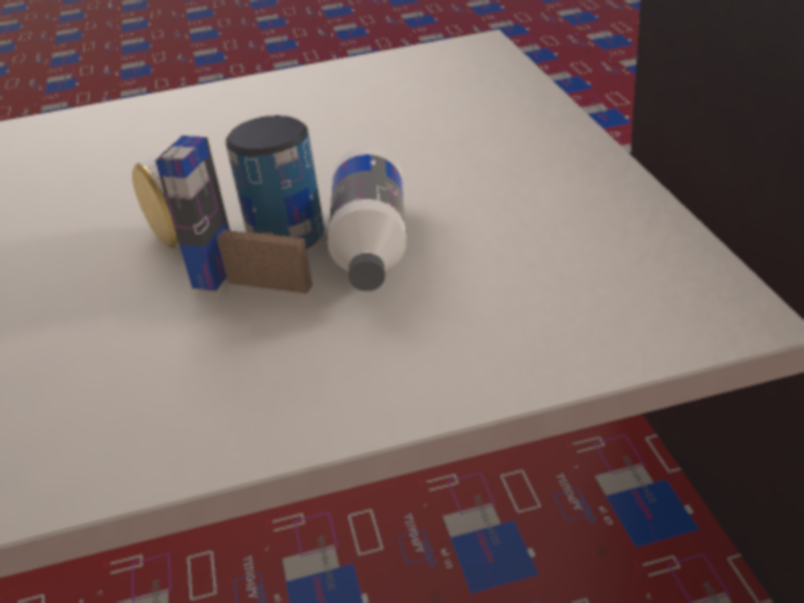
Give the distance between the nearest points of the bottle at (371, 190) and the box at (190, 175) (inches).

About 4 inches

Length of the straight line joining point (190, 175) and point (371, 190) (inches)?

About 6 inches

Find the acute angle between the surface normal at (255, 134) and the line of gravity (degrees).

About 0°

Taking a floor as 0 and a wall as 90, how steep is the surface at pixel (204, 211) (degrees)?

About 90°

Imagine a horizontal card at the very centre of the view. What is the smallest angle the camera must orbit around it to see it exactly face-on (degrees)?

About 54°

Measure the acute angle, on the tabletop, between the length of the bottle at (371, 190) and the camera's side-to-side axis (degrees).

About 88°

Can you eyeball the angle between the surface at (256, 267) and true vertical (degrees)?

About 0°

